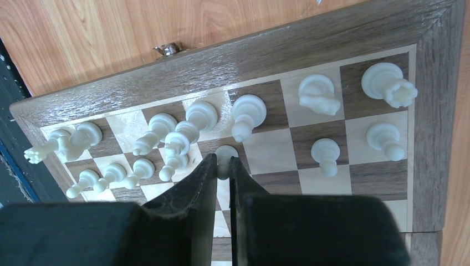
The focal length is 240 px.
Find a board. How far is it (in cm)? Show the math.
Location: (258, 65)
Edges: (80, 84), (452, 118)
Span in the image = √((452 - 80)² + (118 - 84)²) = 374 px
Real span ≈ 21.9 cm
Distance = focal length · real span / span in the image = 240 · 21.9 / 374 = 14.1 cm
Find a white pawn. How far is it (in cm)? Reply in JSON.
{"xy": [249, 108], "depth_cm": 13.1}
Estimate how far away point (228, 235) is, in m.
0.193
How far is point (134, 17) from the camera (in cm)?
15.6
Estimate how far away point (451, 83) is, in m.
0.114
